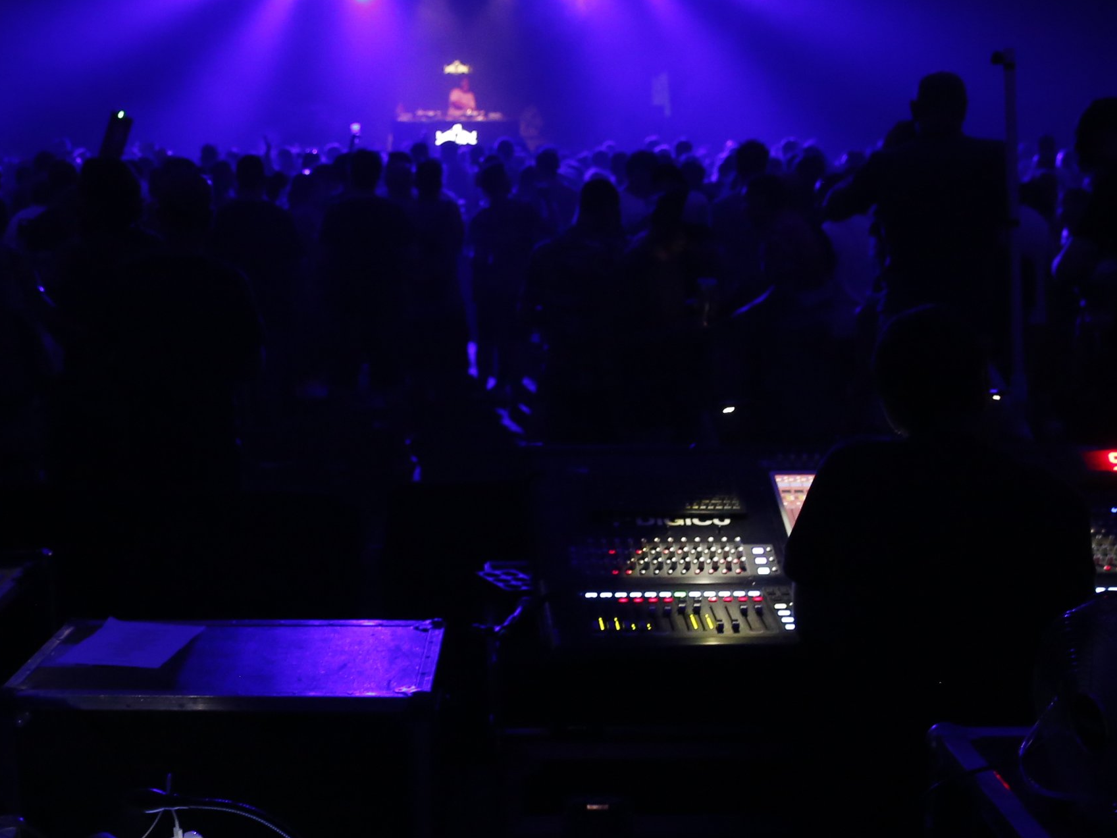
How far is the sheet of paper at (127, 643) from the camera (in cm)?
279.9
